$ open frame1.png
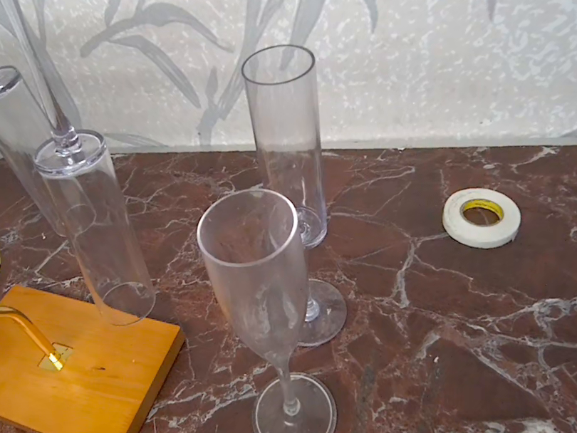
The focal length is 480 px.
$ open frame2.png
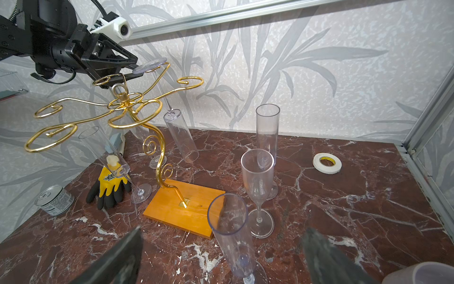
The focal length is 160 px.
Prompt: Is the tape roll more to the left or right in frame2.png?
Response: right

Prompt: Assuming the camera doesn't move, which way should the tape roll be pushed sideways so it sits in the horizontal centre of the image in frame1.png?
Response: left

